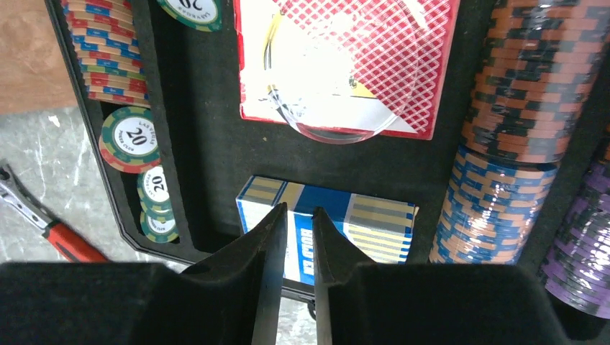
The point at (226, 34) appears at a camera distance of 6.6 inches.
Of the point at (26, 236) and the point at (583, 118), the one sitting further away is the point at (26, 236).
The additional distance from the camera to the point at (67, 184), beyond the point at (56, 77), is 3.1 inches.
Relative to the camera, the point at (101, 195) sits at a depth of 12.3 inches.
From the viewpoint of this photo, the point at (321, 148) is 6.2 inches away.
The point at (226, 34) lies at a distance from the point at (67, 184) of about 10.8 inches.
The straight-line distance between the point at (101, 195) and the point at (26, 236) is 7.2 inches.
